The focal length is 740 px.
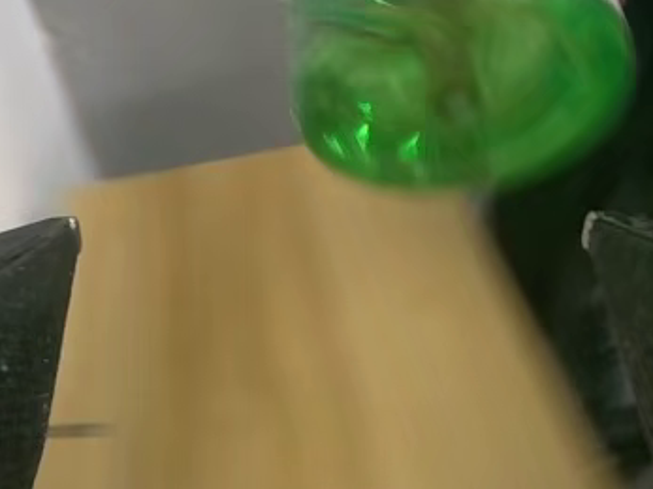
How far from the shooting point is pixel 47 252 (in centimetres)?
8.7

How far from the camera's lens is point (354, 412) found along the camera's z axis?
406 millimetres

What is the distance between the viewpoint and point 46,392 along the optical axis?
3.44 inches

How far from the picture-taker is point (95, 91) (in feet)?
2.372

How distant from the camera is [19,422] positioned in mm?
79

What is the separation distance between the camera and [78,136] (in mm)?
737
